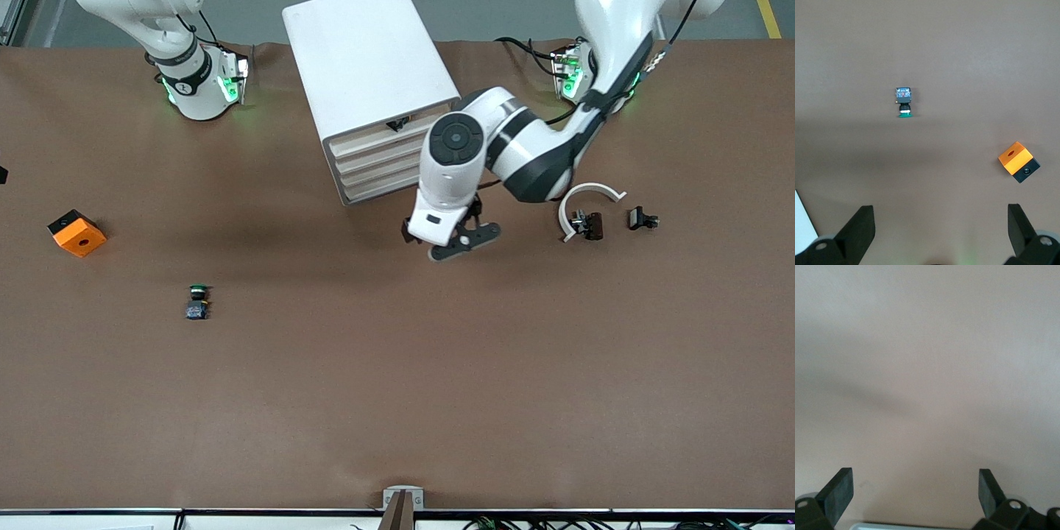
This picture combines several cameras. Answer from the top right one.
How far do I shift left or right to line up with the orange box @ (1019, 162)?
Right: 7 inches.
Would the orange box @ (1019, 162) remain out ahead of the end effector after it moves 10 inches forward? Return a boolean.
True
